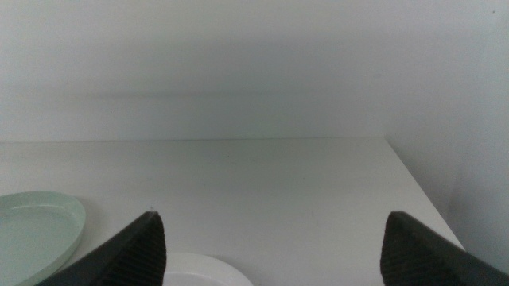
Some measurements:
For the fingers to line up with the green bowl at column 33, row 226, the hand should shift 0.272 meters left.
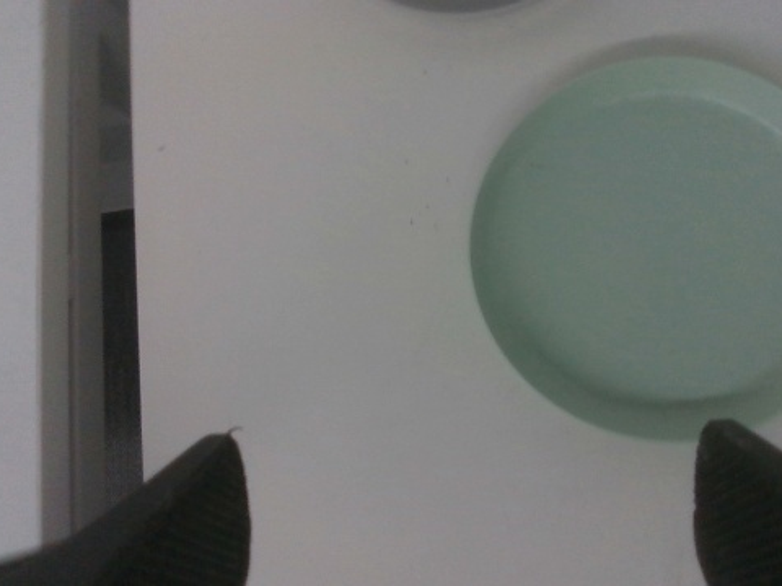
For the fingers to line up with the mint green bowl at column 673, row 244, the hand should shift 0.110 meters right.
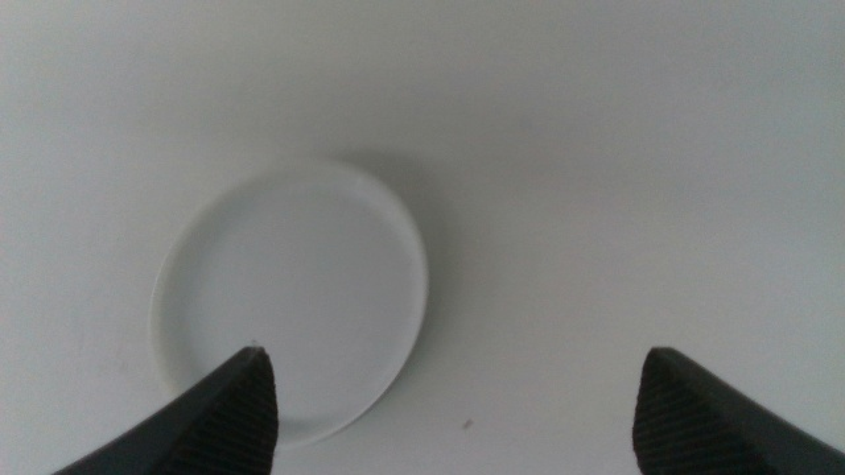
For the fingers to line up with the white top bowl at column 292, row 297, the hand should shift 0.101 meters left.
